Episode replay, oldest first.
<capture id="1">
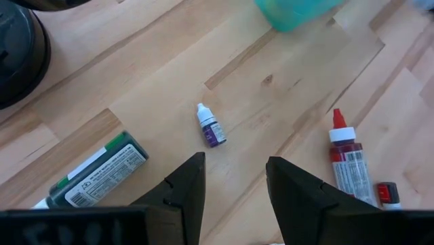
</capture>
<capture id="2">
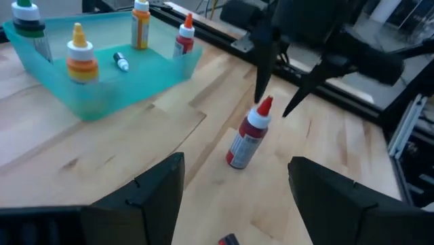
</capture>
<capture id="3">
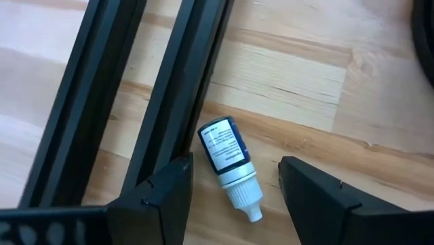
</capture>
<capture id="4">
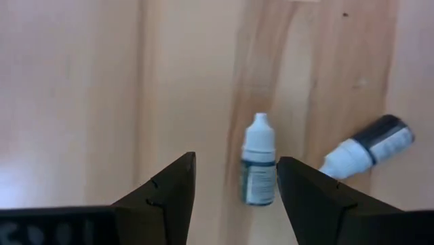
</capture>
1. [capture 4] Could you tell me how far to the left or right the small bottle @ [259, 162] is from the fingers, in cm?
right: 1.1 cm
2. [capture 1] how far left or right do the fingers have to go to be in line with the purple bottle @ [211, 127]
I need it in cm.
left: 1.8 cm
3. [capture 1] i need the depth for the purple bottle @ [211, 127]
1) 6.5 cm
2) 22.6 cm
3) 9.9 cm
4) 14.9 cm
2)
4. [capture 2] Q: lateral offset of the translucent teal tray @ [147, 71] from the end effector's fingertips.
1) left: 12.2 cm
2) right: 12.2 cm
1)
